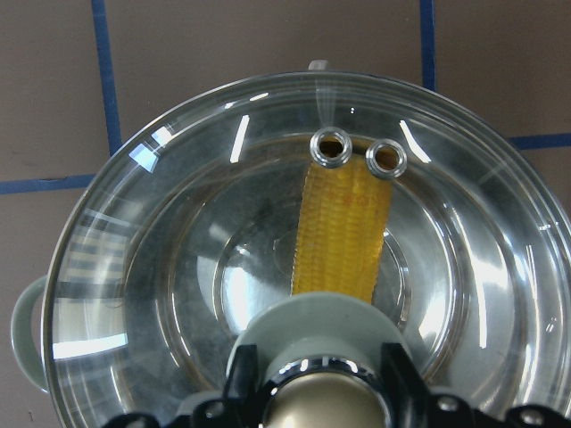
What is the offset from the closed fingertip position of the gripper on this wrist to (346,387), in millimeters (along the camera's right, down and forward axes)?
(6, -7, -35)

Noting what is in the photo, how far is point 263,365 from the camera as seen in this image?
0.14 m

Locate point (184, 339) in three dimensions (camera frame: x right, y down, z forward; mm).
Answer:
(-67, 80, 257)

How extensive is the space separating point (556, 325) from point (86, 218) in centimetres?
21.8

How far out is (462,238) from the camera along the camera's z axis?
230 mm

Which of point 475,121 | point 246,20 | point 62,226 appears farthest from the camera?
point 62,226

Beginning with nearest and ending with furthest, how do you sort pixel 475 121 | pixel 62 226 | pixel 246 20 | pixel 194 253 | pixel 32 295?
pixel 475 121
pixel 32 295
pixel 194 253
pixel 246 20
pixel 62 226

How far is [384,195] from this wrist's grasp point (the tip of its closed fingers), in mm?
105

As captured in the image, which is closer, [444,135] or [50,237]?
[444,135]

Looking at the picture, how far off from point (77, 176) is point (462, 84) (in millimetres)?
301

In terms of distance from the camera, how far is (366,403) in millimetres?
123

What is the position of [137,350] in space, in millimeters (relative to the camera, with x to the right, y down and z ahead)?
(-82, 75, 221)

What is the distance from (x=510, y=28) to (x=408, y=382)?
0.929 ft

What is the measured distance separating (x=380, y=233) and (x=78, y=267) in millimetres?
154

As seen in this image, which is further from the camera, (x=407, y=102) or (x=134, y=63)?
(x=134, y=63)

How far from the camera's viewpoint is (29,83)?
312mm

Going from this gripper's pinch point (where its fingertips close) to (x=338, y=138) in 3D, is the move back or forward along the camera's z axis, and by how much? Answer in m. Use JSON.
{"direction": "forward", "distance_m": 0.034}

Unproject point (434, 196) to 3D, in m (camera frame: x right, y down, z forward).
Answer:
(0.078, -0.008, 0.223)

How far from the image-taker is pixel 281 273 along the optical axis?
0.29m

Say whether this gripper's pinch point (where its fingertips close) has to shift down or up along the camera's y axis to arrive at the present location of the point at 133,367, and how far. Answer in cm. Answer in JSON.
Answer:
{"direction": "down", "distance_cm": 2.2}

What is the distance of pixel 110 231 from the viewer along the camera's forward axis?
0.19 metres

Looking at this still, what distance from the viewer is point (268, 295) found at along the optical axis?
0.29 m

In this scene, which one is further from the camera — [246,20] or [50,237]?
[50,237]

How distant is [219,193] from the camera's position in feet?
0.75

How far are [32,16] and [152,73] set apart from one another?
0.323 ft

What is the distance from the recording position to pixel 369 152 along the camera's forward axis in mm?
200

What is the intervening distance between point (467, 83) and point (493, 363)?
0.20 m
